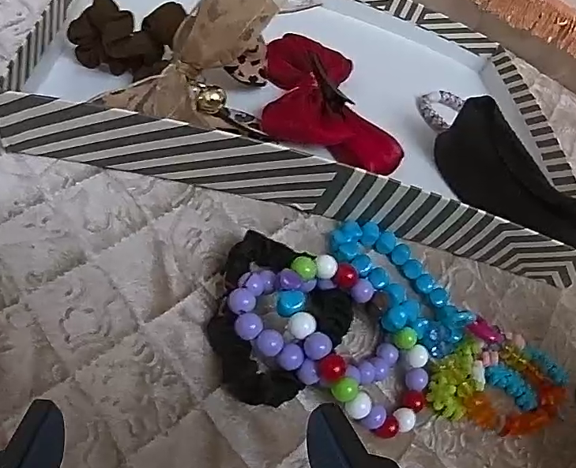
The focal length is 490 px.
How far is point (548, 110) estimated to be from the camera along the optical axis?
0.43m

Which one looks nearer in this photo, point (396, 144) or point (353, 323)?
point (353, 323)

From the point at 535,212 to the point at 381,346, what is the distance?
12.7cm

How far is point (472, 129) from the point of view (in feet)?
0.84

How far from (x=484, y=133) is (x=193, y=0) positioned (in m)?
0.21

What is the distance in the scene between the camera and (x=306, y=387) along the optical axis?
174mm

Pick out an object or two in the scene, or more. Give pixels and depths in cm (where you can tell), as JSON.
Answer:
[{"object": "pale beaded band", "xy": [442, 99]}, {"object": "brown flower clip", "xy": [111, 33], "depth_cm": 21.1}, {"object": "black scrunchie", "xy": [254, 380], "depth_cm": 15.9}, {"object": "tan leopard bow", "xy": [222, 41], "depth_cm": 20.3}, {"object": "red bow", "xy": [317, 96], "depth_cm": 25.8}, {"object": "striped tray", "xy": [159, 151], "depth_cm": 19.6}]

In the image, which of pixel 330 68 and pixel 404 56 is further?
pixel 404 56

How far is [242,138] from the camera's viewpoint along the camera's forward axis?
0.19 metres

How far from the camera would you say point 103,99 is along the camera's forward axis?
200 millimetres

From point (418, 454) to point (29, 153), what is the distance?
210 millimetres

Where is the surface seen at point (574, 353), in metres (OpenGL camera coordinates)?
(0.175, -0.062, -0.249)

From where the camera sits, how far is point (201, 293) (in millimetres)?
184

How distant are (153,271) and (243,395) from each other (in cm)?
6.0

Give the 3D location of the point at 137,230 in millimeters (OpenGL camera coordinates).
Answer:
(-61, 2, -192)

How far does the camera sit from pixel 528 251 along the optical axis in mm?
242

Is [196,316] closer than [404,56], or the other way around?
[196,316]

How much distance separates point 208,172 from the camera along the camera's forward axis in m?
0.21
